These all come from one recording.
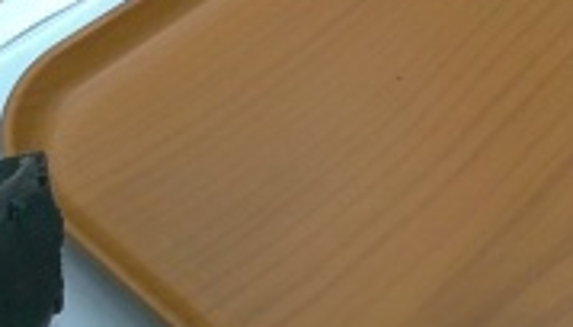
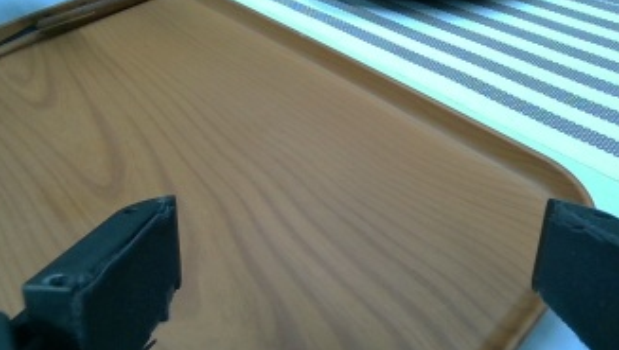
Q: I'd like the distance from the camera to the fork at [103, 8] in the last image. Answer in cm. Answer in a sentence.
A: In camera coordinates, the fork at [103, 8] in the last image has a depth of 32.8 centimeters.
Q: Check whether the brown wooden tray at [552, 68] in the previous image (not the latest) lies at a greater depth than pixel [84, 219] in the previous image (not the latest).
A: yes
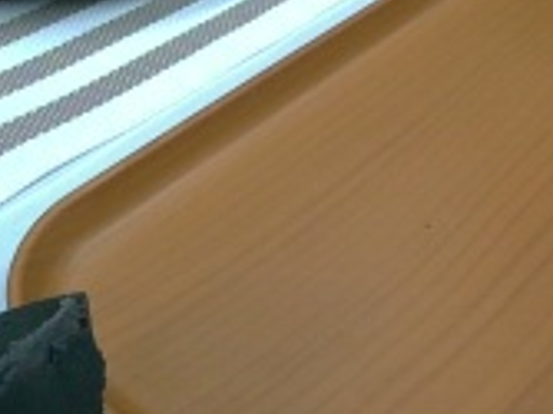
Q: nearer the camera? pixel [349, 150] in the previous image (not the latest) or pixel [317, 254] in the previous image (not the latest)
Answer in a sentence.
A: Of pixel [349, 150] in the previous image (not the latest) and pixel [317, 254] in the previous image (not the latest), the camera is closer to pixel [317, 254] in the previous image (not the latest).
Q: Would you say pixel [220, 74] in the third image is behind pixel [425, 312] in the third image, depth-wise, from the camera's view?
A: yes
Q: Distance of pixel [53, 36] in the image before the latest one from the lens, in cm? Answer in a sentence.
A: The distance between the lens and pixel [53, 36] in the image before the latest one is 31.2 centimeters.
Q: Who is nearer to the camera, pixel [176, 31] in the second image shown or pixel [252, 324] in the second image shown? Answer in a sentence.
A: Looking at pixel [176, 31] in the second image shown and pixel [252, 324] in the second image shown, the camera sits closer to pixel [252, 324] in the second image shown.
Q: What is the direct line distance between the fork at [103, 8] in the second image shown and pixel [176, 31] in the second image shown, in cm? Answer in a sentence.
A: In the real scene, the fork at [103, 8] in the second image shown and pixel [176, 31] in the second image shown are separated by 7.8 centimeters, point to point.
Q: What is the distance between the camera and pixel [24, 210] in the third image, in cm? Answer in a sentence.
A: Pixel [24, 210] in the third image sits 20.6 centimeters from the camera.
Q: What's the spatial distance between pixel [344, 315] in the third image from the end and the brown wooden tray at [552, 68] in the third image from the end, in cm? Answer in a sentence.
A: Going straight from pixel [344, 315] in the third image from the end to the brown wooden tray at [552, 68] in the third image from the end covers 10.3 centimeters.
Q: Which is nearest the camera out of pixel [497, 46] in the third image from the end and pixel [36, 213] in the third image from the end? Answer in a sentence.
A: Between pixel [497, 46] in the third image from the end and pixel [36, 213] in the third image from the end, the one that comes first in depth is pixel [36, 213] in the third image from the end.
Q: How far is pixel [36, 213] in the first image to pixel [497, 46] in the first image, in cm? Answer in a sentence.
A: Taking depth into account, pixel [36, 213] in the first image and pixel [497, 46] in the first image are 16.2 centimeters apart.
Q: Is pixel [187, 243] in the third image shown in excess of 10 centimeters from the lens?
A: yes
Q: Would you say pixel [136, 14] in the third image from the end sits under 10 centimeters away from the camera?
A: no
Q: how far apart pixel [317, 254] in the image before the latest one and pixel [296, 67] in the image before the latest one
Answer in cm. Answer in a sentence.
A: The straight-line distance between pixel [317, 254] in the image before the latest one and pixel [296, 67] in the image before the latest one is 13.3 centimeters.
